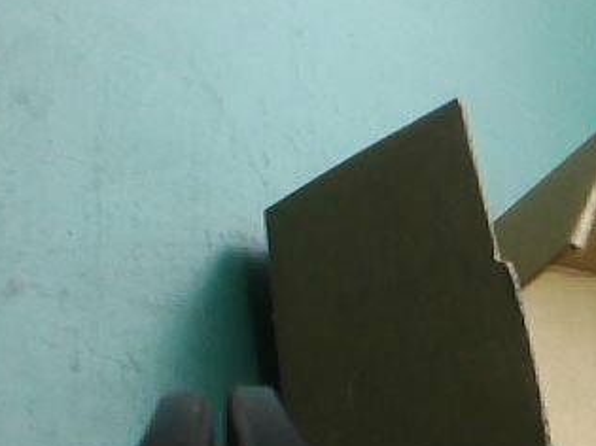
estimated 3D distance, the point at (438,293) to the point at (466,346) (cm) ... 2
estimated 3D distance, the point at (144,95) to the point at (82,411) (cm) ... 14
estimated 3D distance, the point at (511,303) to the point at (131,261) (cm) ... 14
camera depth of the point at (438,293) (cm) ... 28
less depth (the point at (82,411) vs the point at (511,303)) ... point at (511,303)
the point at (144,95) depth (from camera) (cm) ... 38
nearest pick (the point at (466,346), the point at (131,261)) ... point at (466,346)
